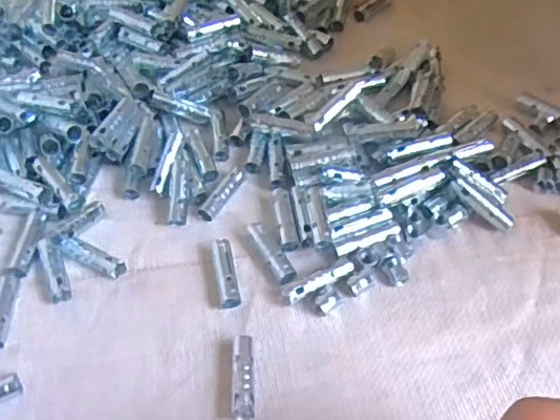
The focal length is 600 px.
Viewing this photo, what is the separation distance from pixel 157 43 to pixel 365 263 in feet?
0.73

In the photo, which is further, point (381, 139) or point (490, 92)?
point (490, 92)

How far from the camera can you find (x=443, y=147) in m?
0.35

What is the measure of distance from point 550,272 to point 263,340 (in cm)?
15.6

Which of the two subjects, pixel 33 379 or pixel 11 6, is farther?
pixel 11 6

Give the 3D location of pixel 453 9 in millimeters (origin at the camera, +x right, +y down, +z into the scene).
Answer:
(133, -153, 460)

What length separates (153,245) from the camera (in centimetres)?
33.7

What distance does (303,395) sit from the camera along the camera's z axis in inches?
11.01

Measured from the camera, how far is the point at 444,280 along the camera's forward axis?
0.32 metres

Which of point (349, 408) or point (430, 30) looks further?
point (430, 30)

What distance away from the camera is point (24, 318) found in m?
0.31

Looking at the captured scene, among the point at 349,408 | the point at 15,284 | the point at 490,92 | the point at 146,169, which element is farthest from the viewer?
the point at 490,92

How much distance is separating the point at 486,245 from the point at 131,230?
20.0 cm

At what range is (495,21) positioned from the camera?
17.80 inches

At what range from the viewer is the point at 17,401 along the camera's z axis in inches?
11.19

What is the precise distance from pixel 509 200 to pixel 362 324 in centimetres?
12.0

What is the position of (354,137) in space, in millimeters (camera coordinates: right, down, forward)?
(46, -45, 371)

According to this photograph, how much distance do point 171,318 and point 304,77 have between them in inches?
7.63

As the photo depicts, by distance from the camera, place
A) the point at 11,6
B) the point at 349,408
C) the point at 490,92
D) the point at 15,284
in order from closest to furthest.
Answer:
the point at 349,408
the point at 15,284
the point at 490,92
the point at 11,6

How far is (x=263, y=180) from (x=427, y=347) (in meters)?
0.14

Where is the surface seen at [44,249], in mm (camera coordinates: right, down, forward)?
(-129, 22, 329)

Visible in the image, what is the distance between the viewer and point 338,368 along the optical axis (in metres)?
0.29

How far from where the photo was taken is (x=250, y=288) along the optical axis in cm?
31.7
